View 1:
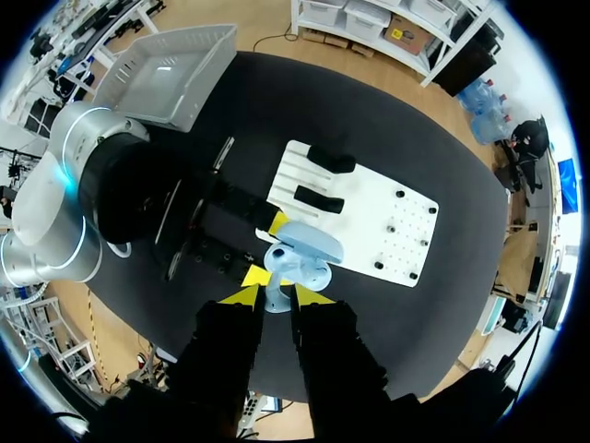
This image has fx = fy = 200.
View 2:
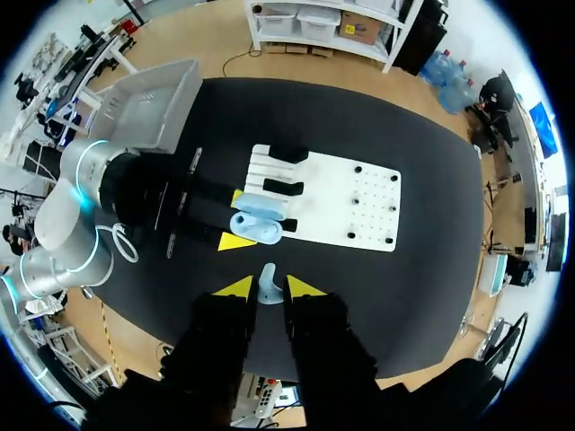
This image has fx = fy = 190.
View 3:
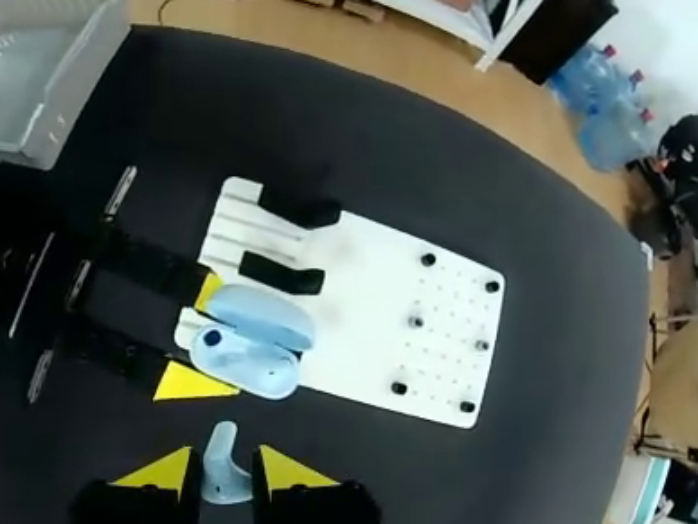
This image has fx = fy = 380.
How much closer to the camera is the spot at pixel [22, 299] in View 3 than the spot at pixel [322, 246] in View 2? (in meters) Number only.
0.201
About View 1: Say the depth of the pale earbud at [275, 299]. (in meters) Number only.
0.104
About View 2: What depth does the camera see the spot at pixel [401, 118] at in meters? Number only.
0.334
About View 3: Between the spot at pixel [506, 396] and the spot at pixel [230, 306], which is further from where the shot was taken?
spot at pixel [506, 396]
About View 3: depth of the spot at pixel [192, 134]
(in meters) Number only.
0.334
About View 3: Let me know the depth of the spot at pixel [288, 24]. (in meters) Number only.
1.332
